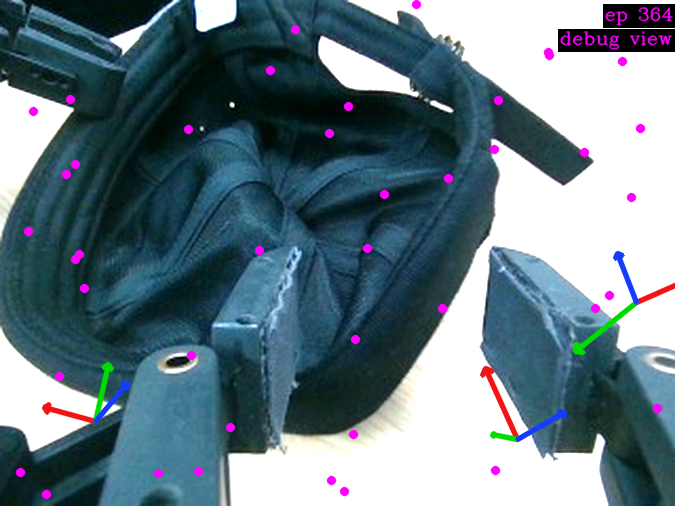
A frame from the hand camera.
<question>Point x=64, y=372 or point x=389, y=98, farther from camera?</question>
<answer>point x=389, y=98</answer>
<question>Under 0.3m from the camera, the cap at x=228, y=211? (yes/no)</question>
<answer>yes</answer>
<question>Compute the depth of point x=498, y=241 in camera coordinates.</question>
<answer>approximately 0.193m</answer>
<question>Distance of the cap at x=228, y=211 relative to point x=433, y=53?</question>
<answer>approximately 0.099m</answer>
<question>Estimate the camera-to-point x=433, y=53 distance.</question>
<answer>approximately 0.174m</answer>
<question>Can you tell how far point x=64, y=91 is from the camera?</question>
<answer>approximately 0.187m</answer>
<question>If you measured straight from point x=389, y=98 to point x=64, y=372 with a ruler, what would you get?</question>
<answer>approximately 0.161m</answer>
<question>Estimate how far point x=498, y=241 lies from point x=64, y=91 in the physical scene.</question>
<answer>approximately 0.188m</answer>
